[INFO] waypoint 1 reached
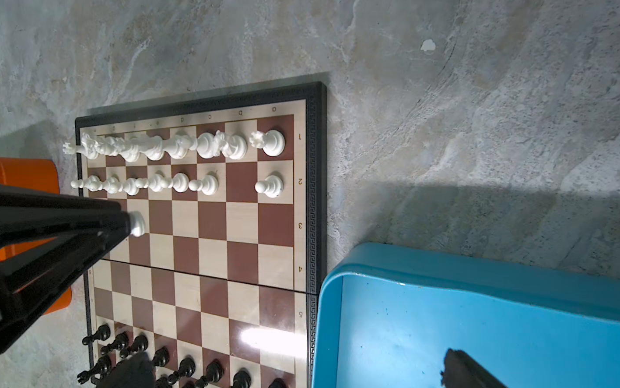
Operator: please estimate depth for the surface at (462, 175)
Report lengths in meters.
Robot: About 0.194 m.
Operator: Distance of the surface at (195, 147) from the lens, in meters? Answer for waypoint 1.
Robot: About 0.256 m.
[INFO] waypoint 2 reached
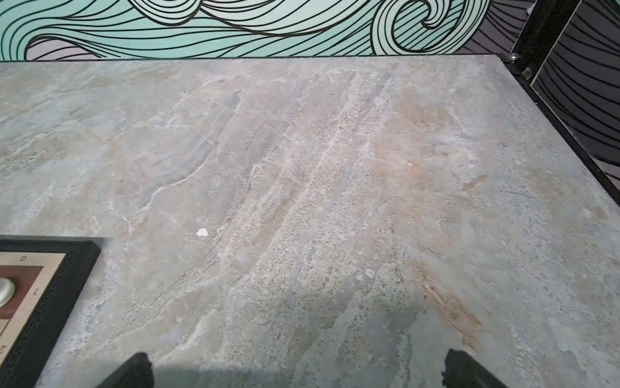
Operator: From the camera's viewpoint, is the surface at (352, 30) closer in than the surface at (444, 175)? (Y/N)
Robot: N.
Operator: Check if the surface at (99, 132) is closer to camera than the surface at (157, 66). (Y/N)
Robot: Y.
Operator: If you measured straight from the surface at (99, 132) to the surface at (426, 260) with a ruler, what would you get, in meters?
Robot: About 0.318 m.
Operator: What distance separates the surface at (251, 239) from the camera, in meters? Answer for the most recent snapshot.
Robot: About 0.213 m.
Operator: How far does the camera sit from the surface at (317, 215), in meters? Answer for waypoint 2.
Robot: About 0.227 m.
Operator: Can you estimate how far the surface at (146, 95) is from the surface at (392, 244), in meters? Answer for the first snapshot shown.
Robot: About 0.272 m.
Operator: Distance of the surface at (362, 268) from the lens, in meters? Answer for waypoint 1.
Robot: About 0.163 m.
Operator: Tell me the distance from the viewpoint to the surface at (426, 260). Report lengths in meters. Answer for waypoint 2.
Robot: About 0.205 m.
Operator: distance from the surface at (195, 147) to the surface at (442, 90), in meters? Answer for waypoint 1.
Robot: About 0.196 m.
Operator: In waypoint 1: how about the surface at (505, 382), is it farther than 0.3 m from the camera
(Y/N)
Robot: N.
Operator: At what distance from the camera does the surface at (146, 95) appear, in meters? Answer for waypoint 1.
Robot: About 0.297 m.
